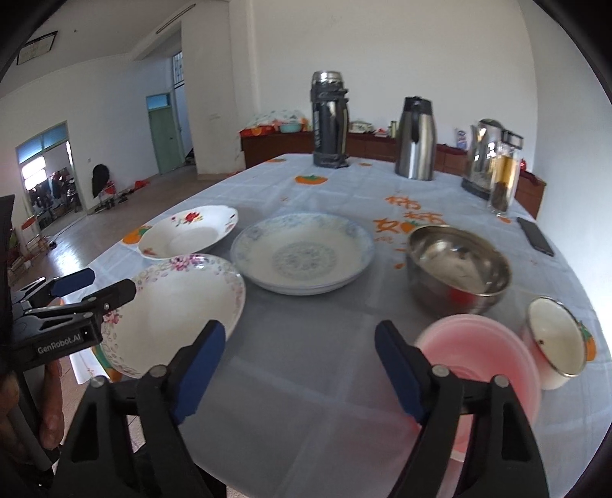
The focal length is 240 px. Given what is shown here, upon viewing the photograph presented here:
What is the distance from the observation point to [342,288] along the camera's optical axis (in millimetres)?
255

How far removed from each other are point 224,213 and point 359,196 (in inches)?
11.18

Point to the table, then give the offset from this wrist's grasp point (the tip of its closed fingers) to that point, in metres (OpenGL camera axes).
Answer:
(318, 383), offset (0.014, -0.059, -0.039)

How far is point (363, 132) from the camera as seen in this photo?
2.145 meters

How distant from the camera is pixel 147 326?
213 mm

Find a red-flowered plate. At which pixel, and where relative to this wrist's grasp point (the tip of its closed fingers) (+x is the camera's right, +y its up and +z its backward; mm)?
(187, 232), offset (-201, 91, -257)

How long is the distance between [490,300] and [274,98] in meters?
3.277

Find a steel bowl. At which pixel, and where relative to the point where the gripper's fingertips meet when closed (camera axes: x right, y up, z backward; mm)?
(459, 268), offset (177, 30, -87)

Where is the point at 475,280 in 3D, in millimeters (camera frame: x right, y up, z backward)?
(191, -19, -201)

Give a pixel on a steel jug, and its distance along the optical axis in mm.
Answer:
[417, 140], 518 mm

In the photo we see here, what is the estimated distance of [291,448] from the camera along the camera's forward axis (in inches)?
4.91

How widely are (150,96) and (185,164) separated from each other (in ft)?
7.468

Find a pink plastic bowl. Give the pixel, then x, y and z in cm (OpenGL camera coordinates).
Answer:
(482, 368), at (15.3, -8.8, -13.6)

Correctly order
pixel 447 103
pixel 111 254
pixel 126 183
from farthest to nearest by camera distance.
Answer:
1. pixel 126 183
2. pixel 447 103
3. pixel 111 254

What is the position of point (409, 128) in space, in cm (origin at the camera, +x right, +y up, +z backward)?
(31.4, 38.1, -53.7)

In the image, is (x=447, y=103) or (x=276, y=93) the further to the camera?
(x=276, y=93)

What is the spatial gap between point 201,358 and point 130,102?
625.6cm

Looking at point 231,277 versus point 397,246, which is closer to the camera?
point 231,277

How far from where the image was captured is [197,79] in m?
2.736

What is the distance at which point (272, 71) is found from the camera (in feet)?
7.557

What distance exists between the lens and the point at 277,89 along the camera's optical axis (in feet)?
8.004

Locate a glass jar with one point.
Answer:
(505, 180)

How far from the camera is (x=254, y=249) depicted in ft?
1.014
